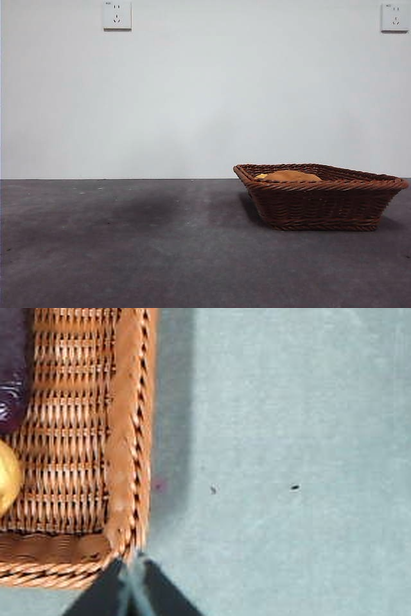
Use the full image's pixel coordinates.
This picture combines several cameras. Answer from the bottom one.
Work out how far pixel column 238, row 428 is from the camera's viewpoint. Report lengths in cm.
That's 44.7 centimeters.
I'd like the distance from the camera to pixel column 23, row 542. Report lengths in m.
0.406 meters from the camera.
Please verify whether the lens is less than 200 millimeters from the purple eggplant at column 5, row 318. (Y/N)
N
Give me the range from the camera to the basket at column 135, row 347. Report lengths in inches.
The depth is 15.6 inches.
